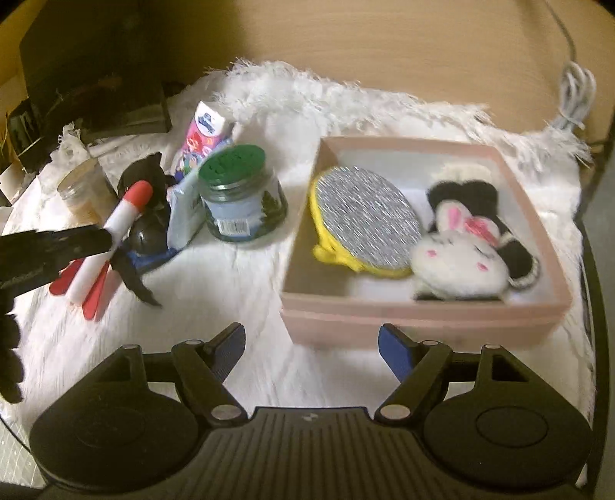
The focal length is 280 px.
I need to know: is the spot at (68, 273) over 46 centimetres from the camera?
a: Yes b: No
b: No
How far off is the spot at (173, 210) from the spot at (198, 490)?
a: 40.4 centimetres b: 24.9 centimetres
b: 24.9 centimetres
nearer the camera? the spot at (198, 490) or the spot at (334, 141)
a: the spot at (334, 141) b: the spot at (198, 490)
b: the spot at (198, 490)
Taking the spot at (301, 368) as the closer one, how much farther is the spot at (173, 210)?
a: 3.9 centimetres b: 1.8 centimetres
a: 3.9 centimetres
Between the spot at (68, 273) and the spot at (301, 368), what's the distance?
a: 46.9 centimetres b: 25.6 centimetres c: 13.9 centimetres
b: 25.6 centimetres
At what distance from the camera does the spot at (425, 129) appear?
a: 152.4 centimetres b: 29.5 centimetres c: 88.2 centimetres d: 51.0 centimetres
b: 29.5 centimetres
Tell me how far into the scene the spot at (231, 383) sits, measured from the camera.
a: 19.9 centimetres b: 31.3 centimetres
a: 19.9 centimetres
